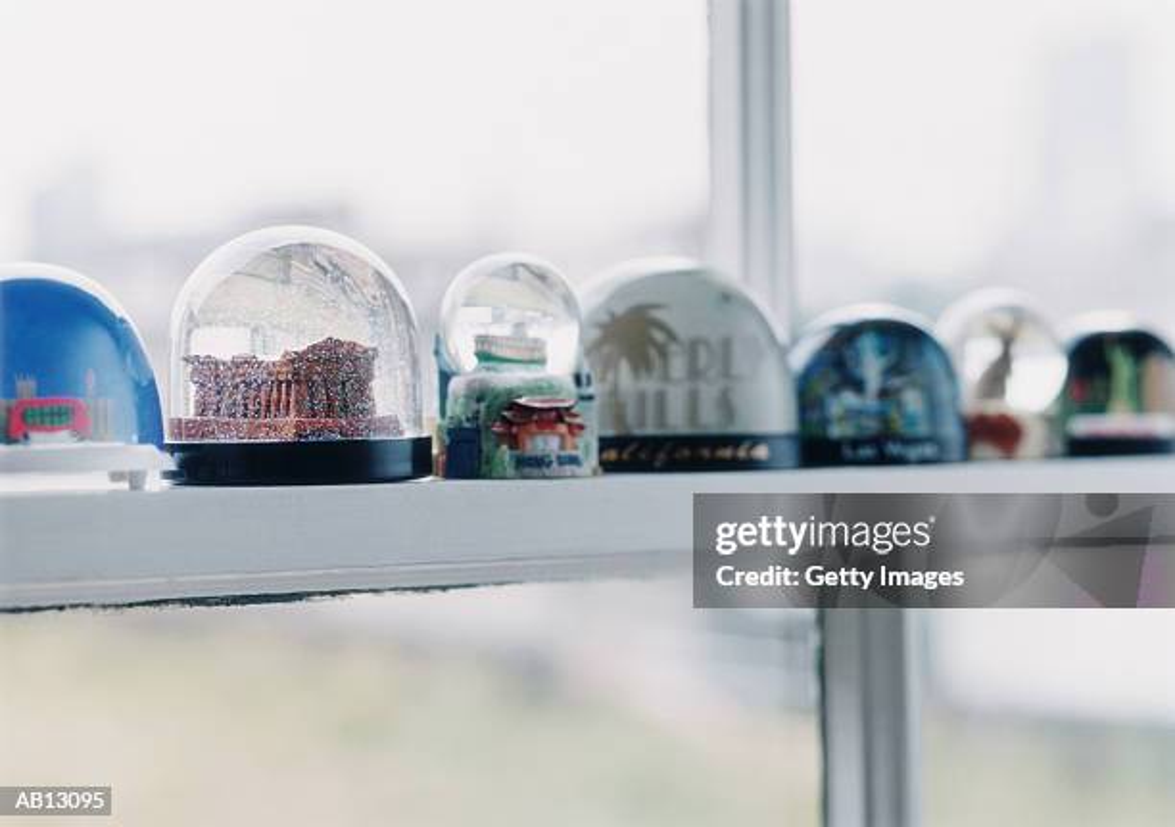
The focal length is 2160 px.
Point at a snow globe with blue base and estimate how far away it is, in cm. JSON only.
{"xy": [876, 390], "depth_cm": 70.6}
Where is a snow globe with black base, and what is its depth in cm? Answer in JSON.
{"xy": [294, 367], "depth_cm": 60.2}
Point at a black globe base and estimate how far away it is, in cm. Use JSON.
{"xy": [300, 461], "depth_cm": 60.1}
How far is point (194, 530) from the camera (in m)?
0.578
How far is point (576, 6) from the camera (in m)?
0.801
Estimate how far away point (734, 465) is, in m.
0.674
